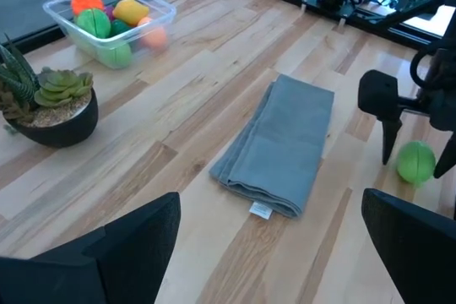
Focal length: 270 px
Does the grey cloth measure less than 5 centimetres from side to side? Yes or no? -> No
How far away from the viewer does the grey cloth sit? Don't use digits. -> Thirty-six centimetres
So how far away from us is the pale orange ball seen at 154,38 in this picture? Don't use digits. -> Fifty centimetres
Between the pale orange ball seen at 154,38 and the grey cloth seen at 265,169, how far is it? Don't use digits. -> Thirty-four centimetres
